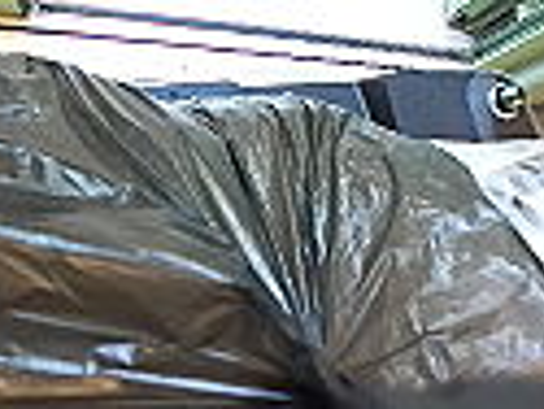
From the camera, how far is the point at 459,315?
0.430 feet

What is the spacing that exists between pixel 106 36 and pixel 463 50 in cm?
93.0

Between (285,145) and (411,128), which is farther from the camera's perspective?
(411,128)

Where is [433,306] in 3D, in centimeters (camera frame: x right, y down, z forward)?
(5.0, 3.2, 12.9)

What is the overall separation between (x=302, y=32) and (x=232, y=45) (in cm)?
16.3

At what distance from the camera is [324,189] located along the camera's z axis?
0.463 feet

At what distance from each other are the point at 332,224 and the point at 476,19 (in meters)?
1.201

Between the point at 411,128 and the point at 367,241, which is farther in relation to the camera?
the point at 411,128

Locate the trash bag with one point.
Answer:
(145, 219)

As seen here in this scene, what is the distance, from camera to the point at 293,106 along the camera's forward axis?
0.159 m

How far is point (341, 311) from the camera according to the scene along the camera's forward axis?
121mm

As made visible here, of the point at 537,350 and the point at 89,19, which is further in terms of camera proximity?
the point at 89,19

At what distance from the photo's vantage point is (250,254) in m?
0.125

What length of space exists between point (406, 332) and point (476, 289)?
0.034 m

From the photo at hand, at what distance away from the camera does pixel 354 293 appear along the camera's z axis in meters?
0.124

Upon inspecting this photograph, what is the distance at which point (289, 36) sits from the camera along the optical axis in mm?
865

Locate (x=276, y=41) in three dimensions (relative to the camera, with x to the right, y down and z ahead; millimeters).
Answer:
(8, -352, 853)

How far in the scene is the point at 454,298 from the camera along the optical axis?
0.134 m
